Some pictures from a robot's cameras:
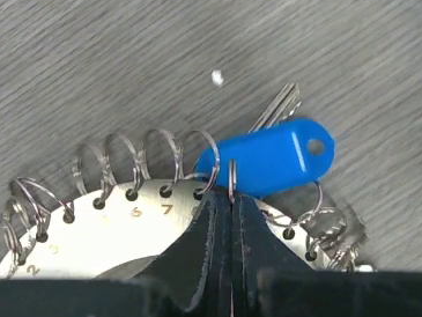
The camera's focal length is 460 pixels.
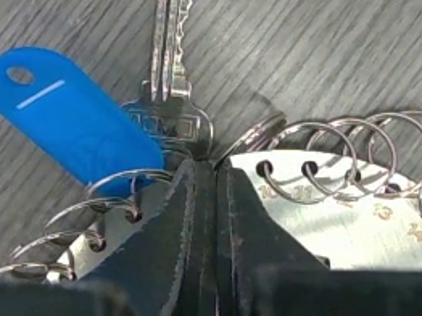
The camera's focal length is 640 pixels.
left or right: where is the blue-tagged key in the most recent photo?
Left.
